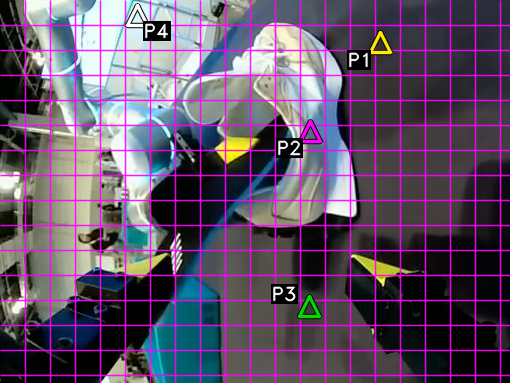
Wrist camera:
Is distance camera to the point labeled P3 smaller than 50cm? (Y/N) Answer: Y
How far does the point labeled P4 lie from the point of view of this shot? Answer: 255.5cm
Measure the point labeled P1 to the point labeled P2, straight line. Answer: 13.4cm
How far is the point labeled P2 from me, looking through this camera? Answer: 21.2cm
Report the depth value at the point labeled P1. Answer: 20.1cm
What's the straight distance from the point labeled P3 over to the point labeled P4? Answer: 391.5cm
